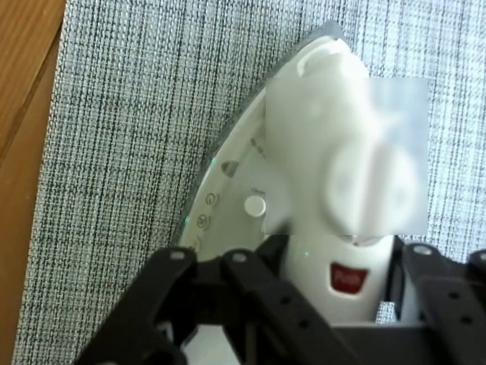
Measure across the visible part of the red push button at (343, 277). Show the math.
True size ≈ 1.1 cm
Opposite edges: (330, 275), (363, 282)
Size in pixels = sqrt((363 - 330)^2 + (282 - 275)^2) = 34 px
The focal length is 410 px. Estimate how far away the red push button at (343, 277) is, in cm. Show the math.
Distance from the camera = focal length * true size / size in pixels = 410 * 1.1 / 34 = 13.3 cm
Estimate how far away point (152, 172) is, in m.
0.232
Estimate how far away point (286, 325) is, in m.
0.088
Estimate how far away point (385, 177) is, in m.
0.128
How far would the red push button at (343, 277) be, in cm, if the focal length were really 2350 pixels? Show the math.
Distance from the camera = focal length * true size / size in pixels = 2350 * 1.1 / 34 = 76.0 cm
